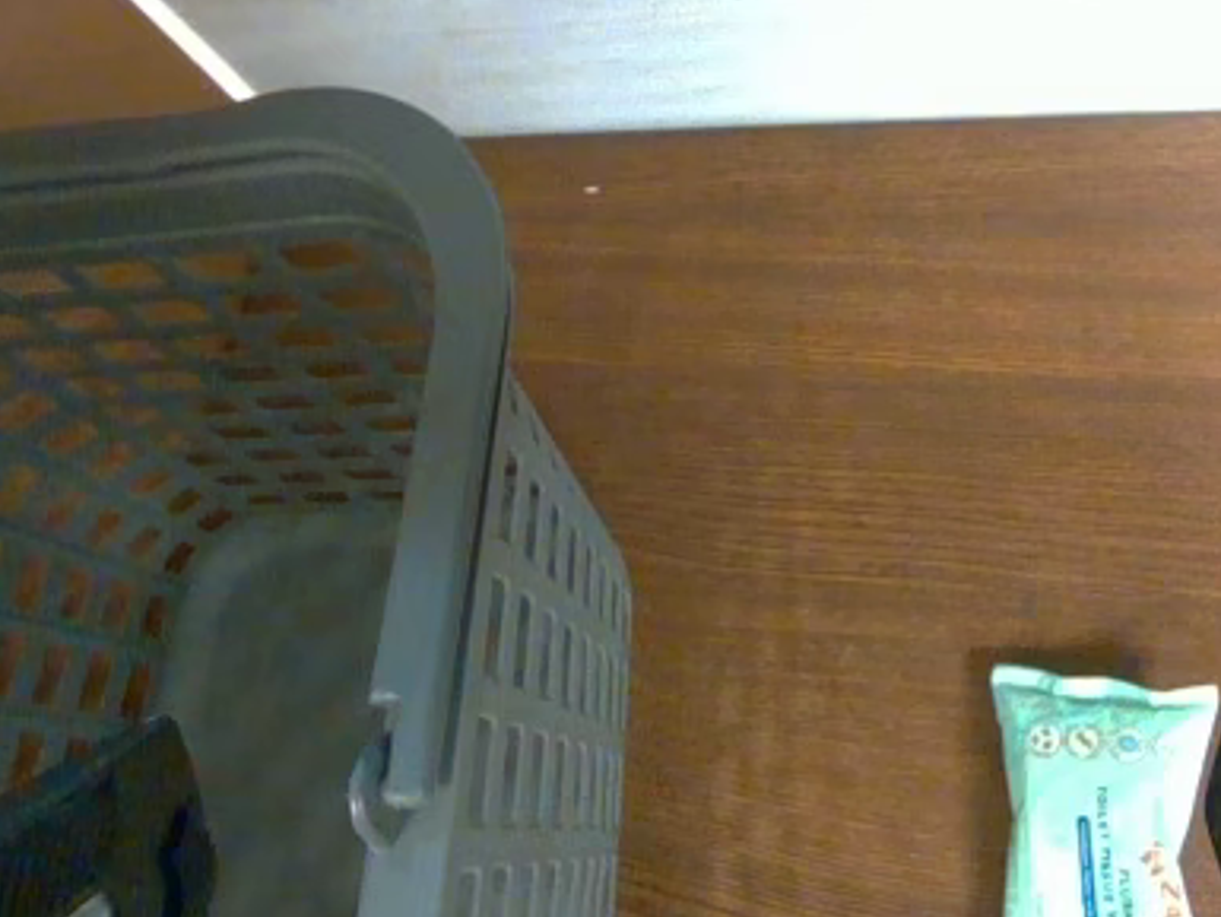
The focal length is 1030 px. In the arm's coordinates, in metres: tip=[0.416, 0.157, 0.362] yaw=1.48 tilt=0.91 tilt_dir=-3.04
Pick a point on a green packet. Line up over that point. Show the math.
Green packet: at (1105, 737)
Going straight down, the gripper lands at: (917, 855)
Gap right in the picture: about 0.077 m
Gap up in the picture: about 0.041 m
Picture right, in the arm's axes = (cos(yaw), sin(yaw)) = (cos(1.48), sin(1.48)) = (0.091, 0.996)
Picture up, in the arm's axes = (-sin(yaw), cos(yaw)) = (-0.996, 0.091)
Move = gap right * picture right + gap up * picture up = 0.077 * (0.091, 0.996) + 0.041 * (-0.996, 0.091) = (-0.034, 0.080) m
Goal = tip + move = (0.416, 0.157) + (-0.034, 0.080) = (0.382, 0.237) m
Distance to move = sqrt((-0.034)^2 + 0.080^2) = 0.087 m
Lined up before moving (within 0.02 m)? 0.087 >= 0.02, so no
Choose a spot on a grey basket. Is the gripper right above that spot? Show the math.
Grey basket: at (131, 471)
Going straight down, the gripper lands at: (917, 855)
Gap right in the picture: about -0.331 m
Gap up in the picture: about 0.155 m
Picture right, in the arm's axes = (cos(yaw), sin(yaw)) = (cos(1.48), sin(1.48)) = (0.091, 0.996)
Picture up, in the arm's axes = (-sin(yaw), cos(yaw)) = (-0.996, 0.091)
Move = gap right * picture right + gap up * picture up = -0.331 * (0.091, 0.996) + 0.155 * (-0.996, 0.091) = (-0.185, -0.316) m
Goal = tip + move = (0.416, 0.157) + (-0.185, -0.316) = (0.231, -0.159) m
Distance to move = sqrt((-0.185)^2 + (-0.316)^2) = 0.366 m
Lined up (within 0.02 m)? 0.366 >= 0.02, so no
